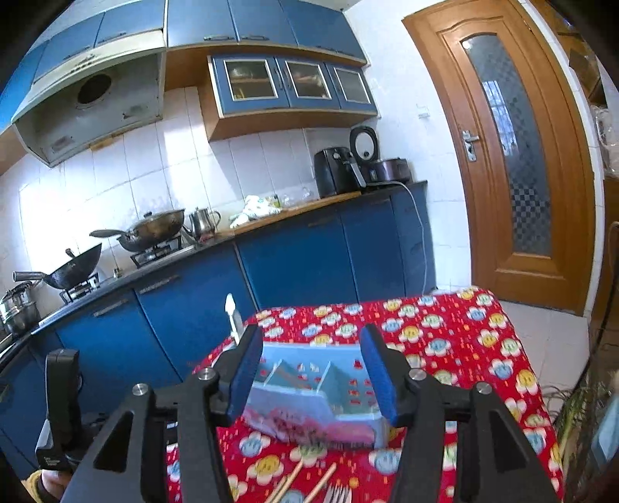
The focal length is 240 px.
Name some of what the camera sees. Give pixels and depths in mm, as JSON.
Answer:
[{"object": "blue box", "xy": [309, 394], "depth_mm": 178}]

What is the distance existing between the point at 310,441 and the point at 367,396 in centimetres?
8.4

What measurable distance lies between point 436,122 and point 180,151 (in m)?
1.484

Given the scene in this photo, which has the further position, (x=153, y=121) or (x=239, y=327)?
(x=153, y=121)

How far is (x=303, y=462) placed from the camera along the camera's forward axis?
19.5cm

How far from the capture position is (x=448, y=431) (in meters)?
0.183

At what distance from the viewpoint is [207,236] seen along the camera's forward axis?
3.498 feet

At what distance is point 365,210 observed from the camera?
108.3cm

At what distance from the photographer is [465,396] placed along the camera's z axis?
6.4 centimetres

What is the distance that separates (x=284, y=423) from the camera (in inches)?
8.42

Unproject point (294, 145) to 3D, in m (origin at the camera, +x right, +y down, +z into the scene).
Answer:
(-0.098, -0.794, 1.380)

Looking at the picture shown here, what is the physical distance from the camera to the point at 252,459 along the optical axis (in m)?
0.207

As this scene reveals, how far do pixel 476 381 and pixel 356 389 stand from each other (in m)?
0.158

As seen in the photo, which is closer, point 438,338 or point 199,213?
point 438,338

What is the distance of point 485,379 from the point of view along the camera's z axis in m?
0.215

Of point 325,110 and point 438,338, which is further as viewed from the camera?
point 325,110

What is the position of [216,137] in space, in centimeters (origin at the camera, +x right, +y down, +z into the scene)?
(-50.4, -71.0, 106.7)

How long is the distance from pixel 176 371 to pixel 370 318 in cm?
68.5
